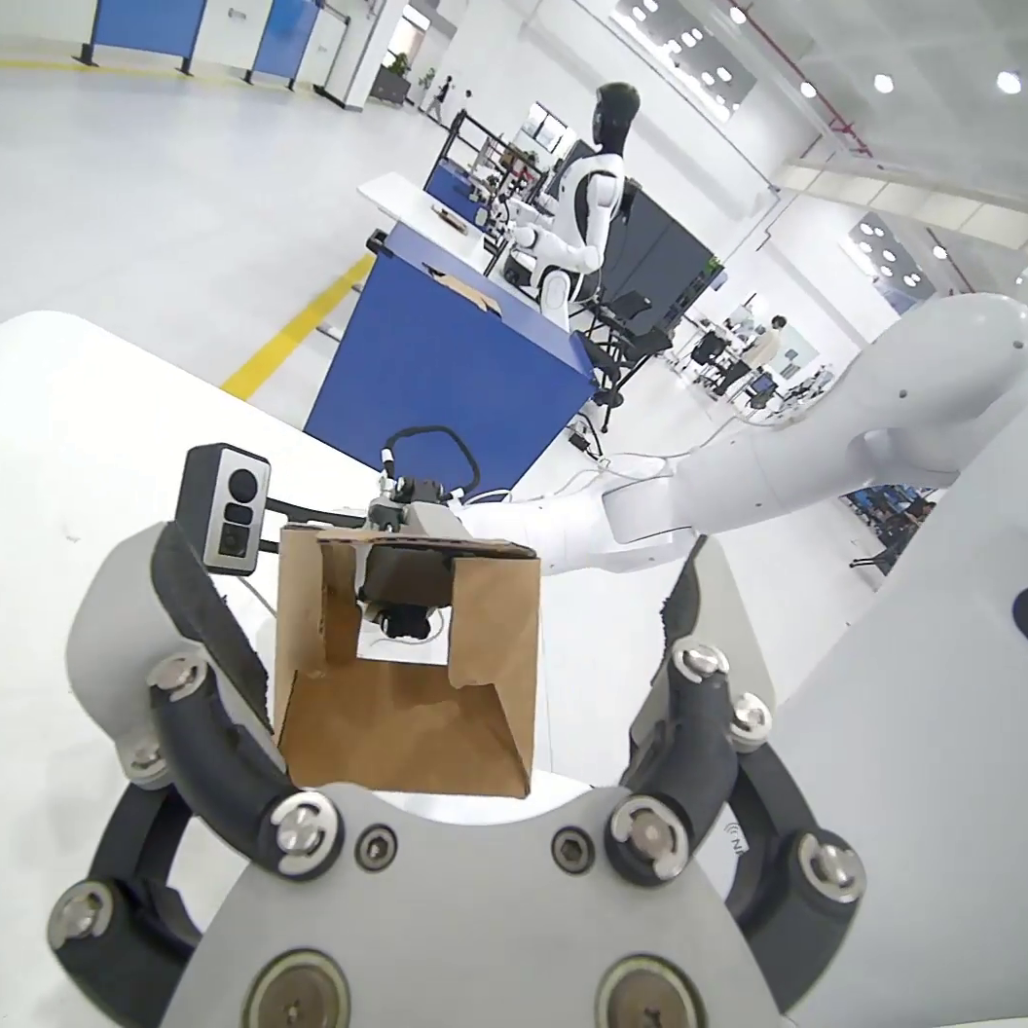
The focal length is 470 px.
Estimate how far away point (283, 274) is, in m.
2.430
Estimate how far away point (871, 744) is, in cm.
25.1
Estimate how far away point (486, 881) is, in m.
0.055
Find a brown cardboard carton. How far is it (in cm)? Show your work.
Location: (386, 726)
Opposite edges: (277, 655), (535, 668)
Size in pixels = √((535 - 277)² + (668 - 655)²) = 258 px
Real size ≈ 8.1 cm
Distance from the camera = focal length × real size / size in pixels = 470 × 8.1 / 258 = 14.8 cm
